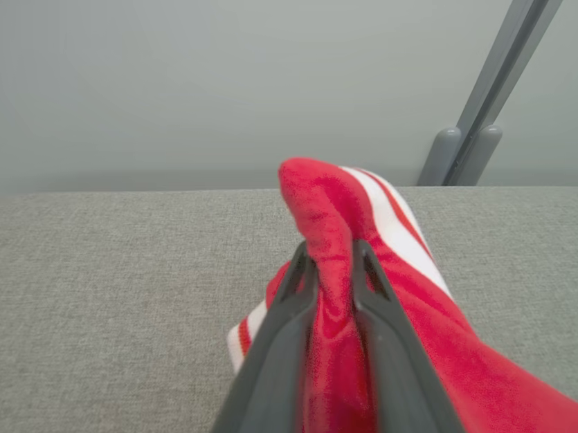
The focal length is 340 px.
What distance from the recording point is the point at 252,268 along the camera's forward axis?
19.2 cm

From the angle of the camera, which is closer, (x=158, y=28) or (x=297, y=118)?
(x=158, y=28)

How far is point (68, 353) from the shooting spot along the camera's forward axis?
16.4 centimetres

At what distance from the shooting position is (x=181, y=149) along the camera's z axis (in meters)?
0.505

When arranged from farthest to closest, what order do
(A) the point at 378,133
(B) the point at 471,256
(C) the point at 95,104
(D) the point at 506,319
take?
(A) the point at 378,133, (C) the point at 95,104, (B) the point at 471,256, (D) the point at 506,319

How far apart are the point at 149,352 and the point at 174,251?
5.8cm

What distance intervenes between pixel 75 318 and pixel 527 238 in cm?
26.1

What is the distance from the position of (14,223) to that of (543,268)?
320 millimetres

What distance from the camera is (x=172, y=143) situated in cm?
49.5

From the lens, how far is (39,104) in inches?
17.27

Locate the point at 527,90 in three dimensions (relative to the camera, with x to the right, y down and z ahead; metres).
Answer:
(0.333, -0.178, 0.432)

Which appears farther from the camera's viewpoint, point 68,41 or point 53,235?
point 68,41

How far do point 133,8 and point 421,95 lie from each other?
13.54 inches

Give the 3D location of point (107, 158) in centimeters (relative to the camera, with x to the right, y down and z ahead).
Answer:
(-24.8, -8.0, 51.0)

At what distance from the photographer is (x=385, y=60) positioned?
410 mm

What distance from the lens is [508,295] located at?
0.174 metres

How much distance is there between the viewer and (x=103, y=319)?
0.175 meters

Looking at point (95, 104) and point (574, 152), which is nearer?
point (95, 104)

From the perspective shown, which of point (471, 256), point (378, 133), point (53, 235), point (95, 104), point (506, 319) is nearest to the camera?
point (506, 319)

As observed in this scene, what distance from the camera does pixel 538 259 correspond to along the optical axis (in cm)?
19.1

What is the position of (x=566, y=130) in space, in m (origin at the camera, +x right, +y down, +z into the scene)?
(0.447, -0.142, 0.487)

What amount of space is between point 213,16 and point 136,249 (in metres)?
0.279

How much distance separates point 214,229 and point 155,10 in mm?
274
